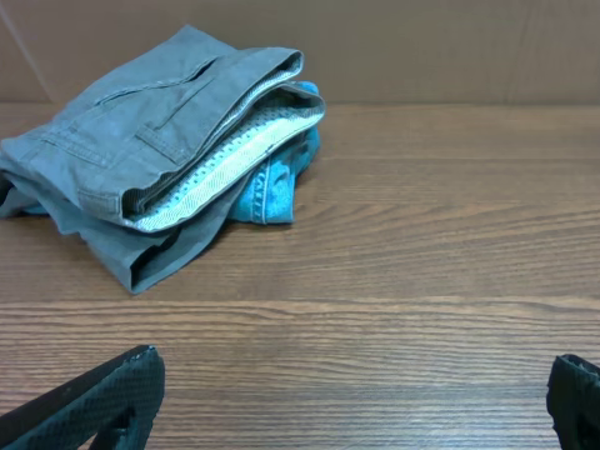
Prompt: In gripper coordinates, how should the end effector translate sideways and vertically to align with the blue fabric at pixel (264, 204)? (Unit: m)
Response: 0.083 m to the left; 0.068 m down

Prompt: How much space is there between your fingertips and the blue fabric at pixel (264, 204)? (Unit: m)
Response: 0.280 m

